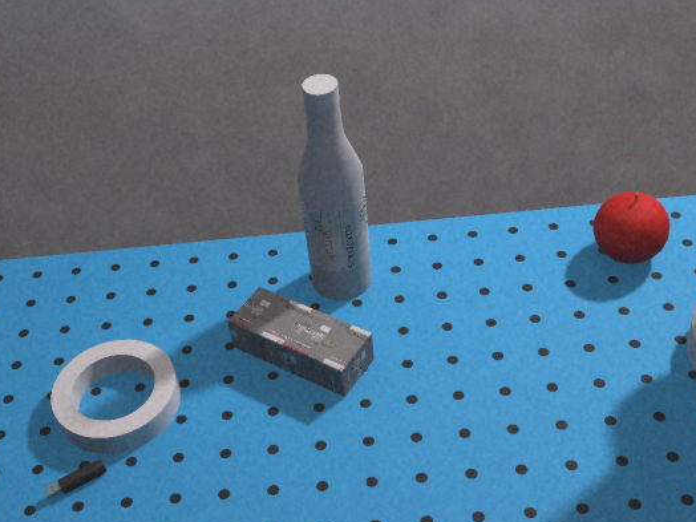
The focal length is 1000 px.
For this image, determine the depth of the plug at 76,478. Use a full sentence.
The picture puts the plug at 76,478 at a depth of 83.8 cm.

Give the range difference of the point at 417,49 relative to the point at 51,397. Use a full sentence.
How much farther the point at 417,49 is than the point at 51,397 from the camera: 39.4 cm.

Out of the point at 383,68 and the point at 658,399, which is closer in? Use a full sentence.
Of the point at 658,399 and the point at 383,68, the one nearer the lens is the point at 658,399.

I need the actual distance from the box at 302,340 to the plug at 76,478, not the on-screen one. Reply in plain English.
Straight-line distance, the box at 302,340 to the plug at 76,478: 22.8 cm.

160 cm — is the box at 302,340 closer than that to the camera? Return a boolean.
True

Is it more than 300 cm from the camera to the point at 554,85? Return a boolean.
False

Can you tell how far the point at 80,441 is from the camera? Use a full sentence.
The range from the camera to the point at 80,441 is 86.6 cm.

